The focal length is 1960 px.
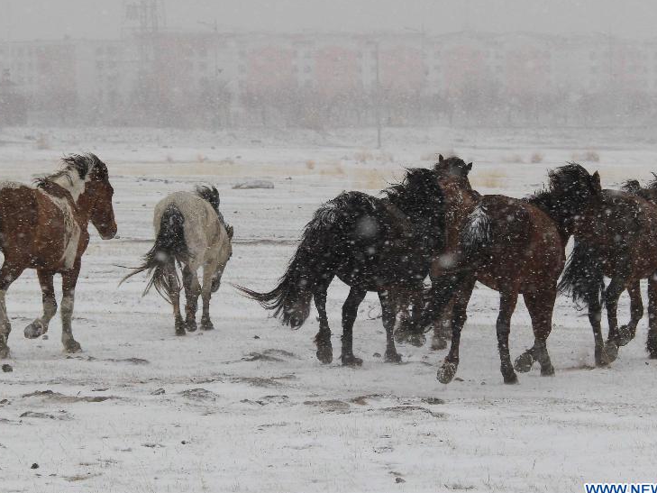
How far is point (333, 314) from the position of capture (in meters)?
22.1

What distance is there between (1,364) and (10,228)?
1120 mm

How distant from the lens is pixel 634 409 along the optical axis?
43.2 ft

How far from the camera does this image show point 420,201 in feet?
56.1

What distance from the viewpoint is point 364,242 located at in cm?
1639

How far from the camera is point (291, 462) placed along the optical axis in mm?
10423

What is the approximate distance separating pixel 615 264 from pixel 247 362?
10.7ft

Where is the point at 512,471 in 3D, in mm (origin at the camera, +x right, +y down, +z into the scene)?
(940, 1152, 10013)

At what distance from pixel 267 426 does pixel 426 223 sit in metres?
5.24

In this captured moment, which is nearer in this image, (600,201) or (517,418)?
(517,418)

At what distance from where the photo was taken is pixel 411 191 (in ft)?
56.2

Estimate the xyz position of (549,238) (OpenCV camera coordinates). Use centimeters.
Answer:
(169, -6, 1502)

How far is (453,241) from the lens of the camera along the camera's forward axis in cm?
1730

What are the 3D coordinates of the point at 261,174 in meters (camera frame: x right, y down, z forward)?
(-2.50, -2.70, 73.30)

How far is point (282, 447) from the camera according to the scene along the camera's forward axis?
11040 mm

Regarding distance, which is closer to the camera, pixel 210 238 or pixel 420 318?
pixel 420 318

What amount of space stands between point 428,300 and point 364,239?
0.96m

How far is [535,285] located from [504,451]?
4.42 m

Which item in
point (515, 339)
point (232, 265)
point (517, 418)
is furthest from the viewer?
point (232, 265)

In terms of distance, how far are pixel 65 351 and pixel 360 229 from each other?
2.96 metres

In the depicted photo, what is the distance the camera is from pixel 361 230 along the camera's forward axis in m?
16.4

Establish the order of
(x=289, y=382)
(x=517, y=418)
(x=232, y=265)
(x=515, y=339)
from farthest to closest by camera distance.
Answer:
(x=232, y=265) → (x=515, y=339) → (x=289, y=382) → (x=517, y=418)
